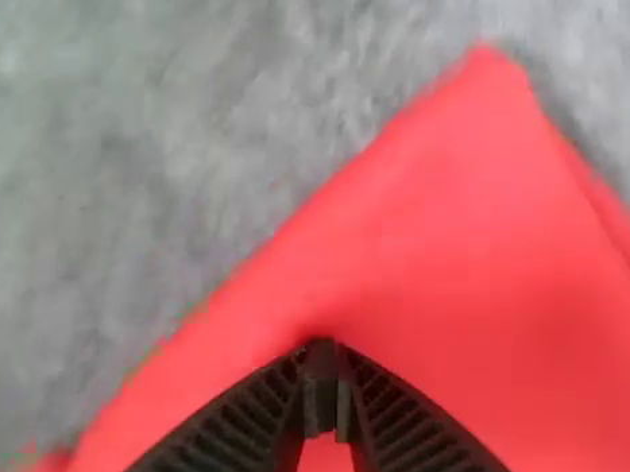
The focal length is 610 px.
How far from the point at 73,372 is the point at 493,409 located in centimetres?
9.8

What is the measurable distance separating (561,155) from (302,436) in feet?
0.247

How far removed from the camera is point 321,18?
0.388ft

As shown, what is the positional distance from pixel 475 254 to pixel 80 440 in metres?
0.104

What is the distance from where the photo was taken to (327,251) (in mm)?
125

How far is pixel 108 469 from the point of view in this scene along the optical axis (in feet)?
0.476

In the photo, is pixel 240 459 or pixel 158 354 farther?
pixel 158 354

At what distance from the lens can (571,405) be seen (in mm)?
132

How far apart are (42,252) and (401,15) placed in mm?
91

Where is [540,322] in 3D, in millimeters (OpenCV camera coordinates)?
(48, 19, 127)

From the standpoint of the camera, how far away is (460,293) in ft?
0.415

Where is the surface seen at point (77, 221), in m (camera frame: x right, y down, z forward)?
(-0.050, -0.003, 0.136)

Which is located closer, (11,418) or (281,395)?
(281,395)

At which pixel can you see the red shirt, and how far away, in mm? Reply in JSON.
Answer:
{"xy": [495, 286], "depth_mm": 125}

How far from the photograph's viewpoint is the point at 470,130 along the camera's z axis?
0.117m

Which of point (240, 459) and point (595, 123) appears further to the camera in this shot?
point (595, 123)

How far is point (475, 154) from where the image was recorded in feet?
0.384

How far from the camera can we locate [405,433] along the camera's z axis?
0.101m
